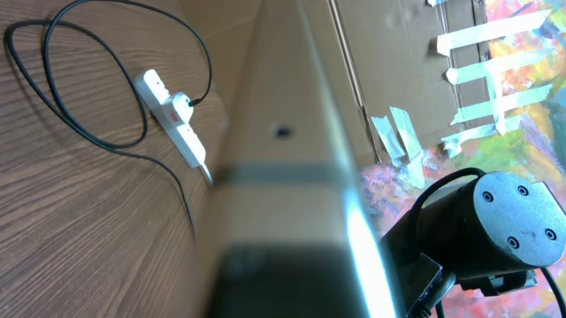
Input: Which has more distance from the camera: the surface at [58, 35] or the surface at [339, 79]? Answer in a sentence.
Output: Of the surface at [339, 79] and the surface at [58, 35], the one sitting further away is the surface at [339, 79].
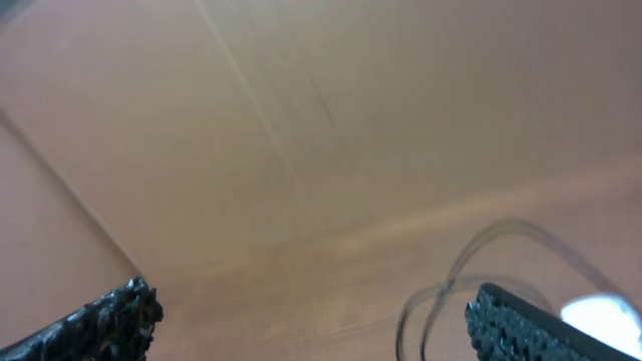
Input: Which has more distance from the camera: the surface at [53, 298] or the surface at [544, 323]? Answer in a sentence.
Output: Of the surface at [544, 323] and the surface at [53, 298], the one sitting further away is the surface at [53, 298].
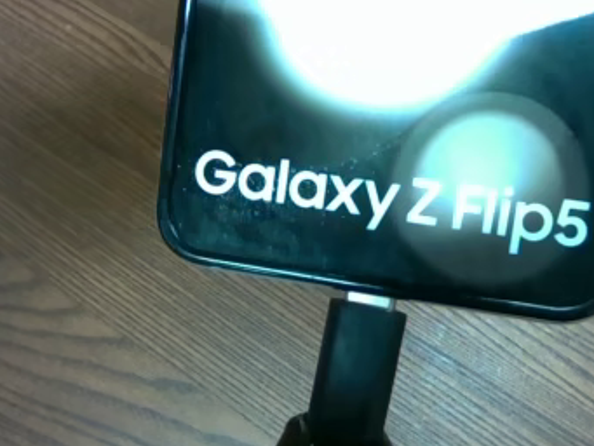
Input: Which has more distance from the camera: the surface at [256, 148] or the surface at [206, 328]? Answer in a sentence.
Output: Of the surface at [206, 328] and the surface at [256, 148], the one sitting further away is the surface at [206, 328].
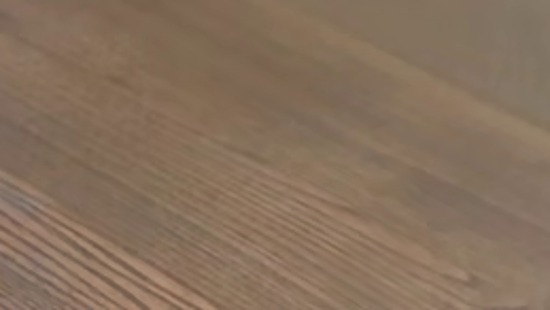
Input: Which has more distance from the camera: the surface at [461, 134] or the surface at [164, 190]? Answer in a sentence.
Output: Of the surface at [164, 190] and the surface at [461, 134], the one sitting further away is the surface at [461, 134].
